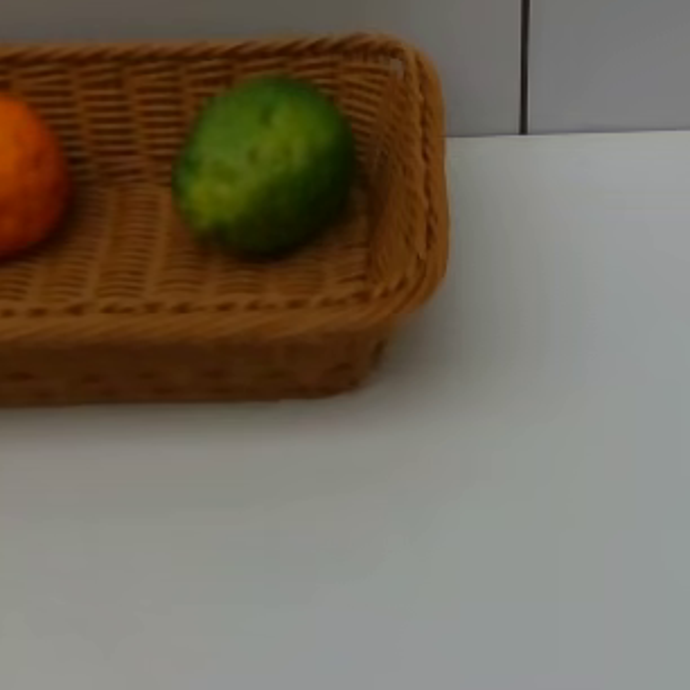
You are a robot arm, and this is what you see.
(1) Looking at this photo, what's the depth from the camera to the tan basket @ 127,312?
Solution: Looks like 49.1cm.
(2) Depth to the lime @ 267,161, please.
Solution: About 55.9cm from the camera.
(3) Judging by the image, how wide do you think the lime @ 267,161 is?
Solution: That'd be about 7.0cm.
